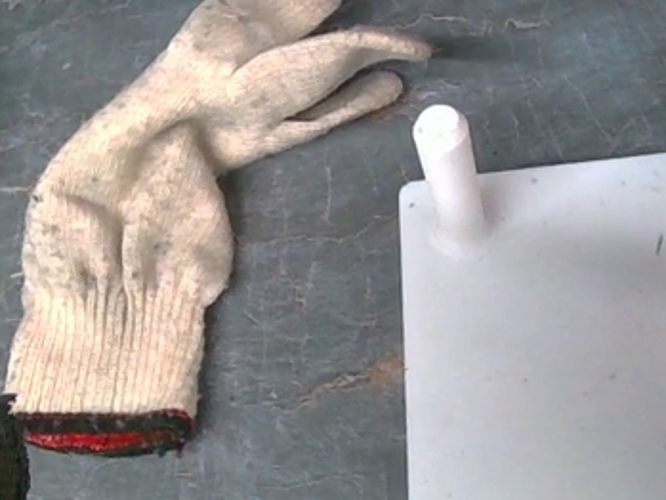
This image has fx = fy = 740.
Please identify which of the bare white peg at column 443, row 130 and the knit glove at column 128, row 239 is closest to the gripper fingertips. Return JSON. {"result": "bare white peg"}
